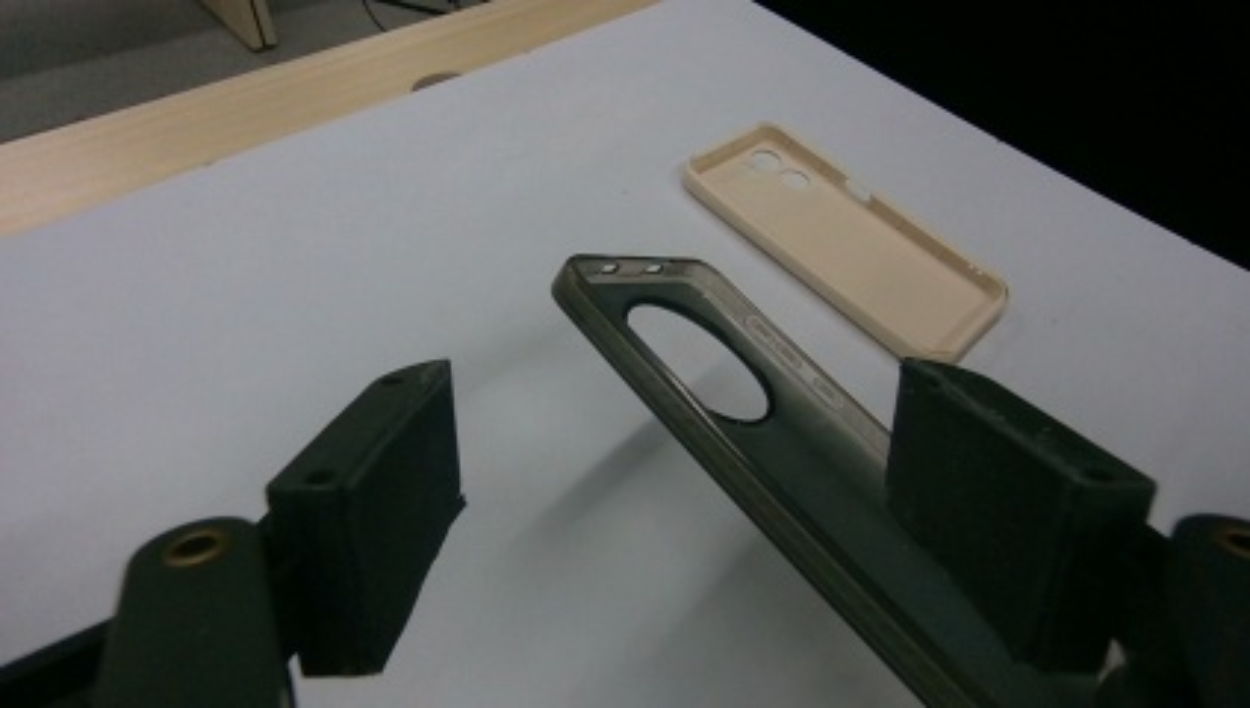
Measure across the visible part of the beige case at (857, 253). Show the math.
Real size ≈ 16.7 cm
Opposite edges: (708, 150), (977, 337)
Apparent size = sqrt((977 - 708)^2 + (337 - 150)^2) = 328 px
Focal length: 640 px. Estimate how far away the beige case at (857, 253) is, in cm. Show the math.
Depth = focal length * real size / apparent size = 640 * 16.7 / 328 = 32.6 cm
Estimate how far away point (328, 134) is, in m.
0.334
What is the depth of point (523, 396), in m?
0.259
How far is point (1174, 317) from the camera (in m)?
0.332
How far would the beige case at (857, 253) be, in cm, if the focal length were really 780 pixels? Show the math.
Depth = focal length * real size / apparent size = 780 * 16.7 / 328 = 39.7 cm
